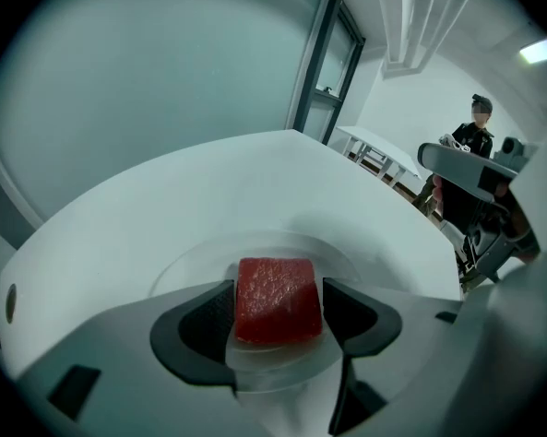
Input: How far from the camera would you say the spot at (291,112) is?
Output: 93.0cm
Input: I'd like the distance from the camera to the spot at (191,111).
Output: 45.9cm
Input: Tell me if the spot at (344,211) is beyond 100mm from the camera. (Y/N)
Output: Y
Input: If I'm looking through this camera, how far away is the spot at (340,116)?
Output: 140.2cm
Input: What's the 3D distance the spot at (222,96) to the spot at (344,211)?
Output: 73.4cm
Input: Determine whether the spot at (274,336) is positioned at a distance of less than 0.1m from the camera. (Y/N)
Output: Y
